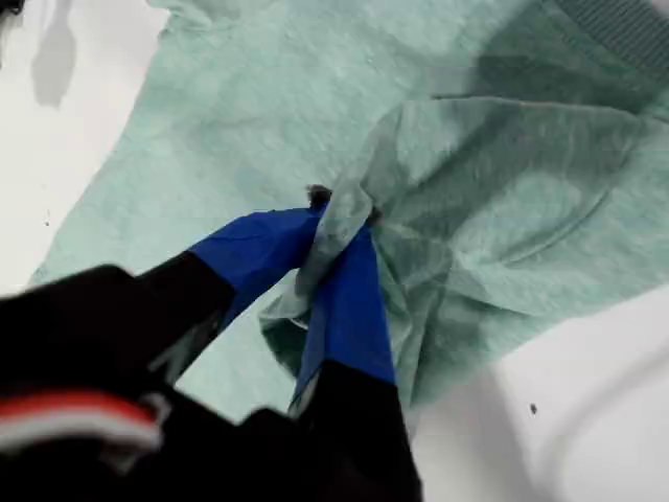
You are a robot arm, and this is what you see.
- The spot at [50, 92] or the spot at [537, 425]: which one is nearer the camera?
- the spot at [537, 425]
- The spot at [456, 443] or the spot at [121, 93]: which one is nearer the camera?
- the spot at [456, 443]
- The spot at [86, 24] or the spot at [557, 433]: which one is nearer the camera?
- the spot at [557, 433]
